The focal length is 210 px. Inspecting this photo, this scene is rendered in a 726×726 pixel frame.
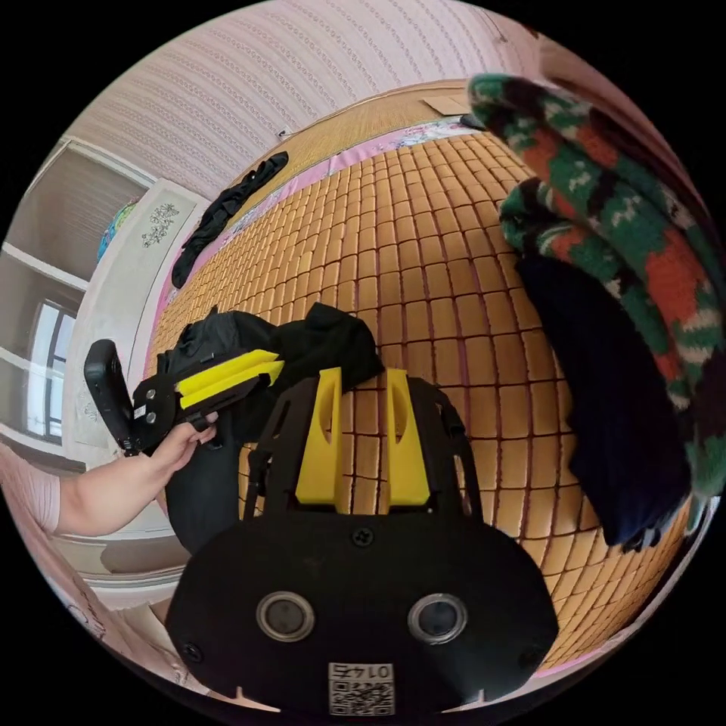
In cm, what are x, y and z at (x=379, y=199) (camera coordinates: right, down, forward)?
(2.7, -26.4, 26.4)

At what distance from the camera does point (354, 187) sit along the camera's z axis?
29.9cm

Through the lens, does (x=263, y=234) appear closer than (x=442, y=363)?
No

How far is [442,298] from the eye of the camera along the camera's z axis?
19.3 centimetres

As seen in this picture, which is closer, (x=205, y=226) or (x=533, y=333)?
(x=533, y=333)

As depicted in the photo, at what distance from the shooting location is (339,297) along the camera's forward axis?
0.248 meters

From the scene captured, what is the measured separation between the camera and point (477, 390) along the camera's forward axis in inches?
6.38

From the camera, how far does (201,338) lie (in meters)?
0.416

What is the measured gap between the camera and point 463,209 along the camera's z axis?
198 millimetres

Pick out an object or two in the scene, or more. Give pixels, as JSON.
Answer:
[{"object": "shirt", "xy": [325, 344]}]

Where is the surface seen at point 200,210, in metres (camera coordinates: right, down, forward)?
(-1.330, -1.317, 1.130)

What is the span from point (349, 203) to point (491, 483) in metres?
0.420

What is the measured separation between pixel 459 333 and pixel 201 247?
110.7 centimetres

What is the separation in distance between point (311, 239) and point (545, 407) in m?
0.384

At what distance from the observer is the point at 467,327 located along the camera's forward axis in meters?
0.176

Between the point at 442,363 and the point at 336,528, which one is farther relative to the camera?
the point at 442,363

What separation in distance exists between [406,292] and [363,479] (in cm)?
19.3

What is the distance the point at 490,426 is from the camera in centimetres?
15.1
